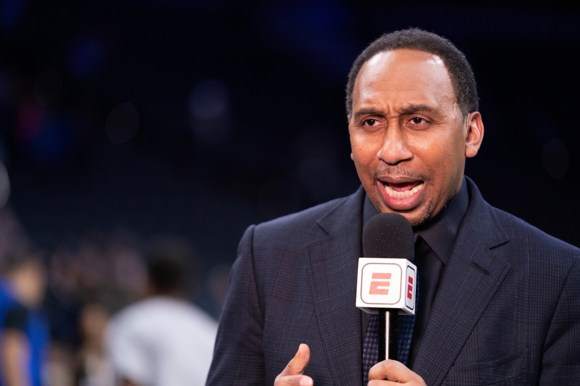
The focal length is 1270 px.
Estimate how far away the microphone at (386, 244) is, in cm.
279.7
